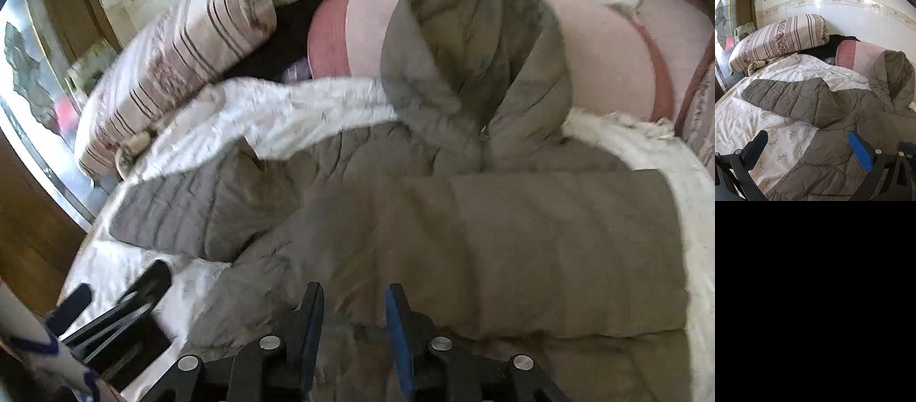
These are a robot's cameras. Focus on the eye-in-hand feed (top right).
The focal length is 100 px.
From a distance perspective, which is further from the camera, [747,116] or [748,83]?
[748,83]

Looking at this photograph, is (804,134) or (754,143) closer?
(754,143)

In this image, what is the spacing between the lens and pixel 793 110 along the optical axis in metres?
0.257

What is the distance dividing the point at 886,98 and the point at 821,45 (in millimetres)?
470

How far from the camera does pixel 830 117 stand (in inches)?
9.43

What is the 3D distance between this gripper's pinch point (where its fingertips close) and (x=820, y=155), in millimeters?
91

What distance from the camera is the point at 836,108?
0.257 meters

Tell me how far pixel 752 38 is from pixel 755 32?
0.109m

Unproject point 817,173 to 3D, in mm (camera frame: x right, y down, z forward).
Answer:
(7, 140, 142)

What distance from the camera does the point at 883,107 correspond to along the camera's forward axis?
0.951ft

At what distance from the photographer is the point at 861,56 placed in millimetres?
428

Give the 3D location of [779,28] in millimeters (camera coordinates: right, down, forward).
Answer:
(-219, -467, 446)

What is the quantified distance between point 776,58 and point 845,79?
1.403 feet

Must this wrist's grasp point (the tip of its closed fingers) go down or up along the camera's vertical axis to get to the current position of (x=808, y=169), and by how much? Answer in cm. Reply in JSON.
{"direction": "down", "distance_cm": 9.5}

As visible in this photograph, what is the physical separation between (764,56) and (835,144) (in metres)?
0.608

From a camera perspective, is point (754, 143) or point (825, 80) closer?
point (754, 143)

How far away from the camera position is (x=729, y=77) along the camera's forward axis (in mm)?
614

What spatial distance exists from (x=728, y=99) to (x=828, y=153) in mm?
497

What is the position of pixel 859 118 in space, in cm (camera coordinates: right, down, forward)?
(12.8, 5.1, 25.4)

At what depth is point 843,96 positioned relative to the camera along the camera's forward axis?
13.16 inches

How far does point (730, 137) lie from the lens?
198 millimetres

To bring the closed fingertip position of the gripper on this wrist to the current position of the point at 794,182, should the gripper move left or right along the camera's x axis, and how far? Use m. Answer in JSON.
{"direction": "left", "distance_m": 0.026}

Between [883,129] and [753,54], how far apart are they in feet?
2.401

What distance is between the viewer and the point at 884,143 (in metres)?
0.160

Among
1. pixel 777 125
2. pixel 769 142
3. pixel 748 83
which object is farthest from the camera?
pixel 748 83

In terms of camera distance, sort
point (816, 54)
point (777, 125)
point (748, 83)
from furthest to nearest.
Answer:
point (816, 54) > point (748, 83) > point (777, 125)

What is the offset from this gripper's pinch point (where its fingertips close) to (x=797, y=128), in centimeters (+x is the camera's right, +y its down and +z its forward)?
(-4.0, 4.1, 12.4)
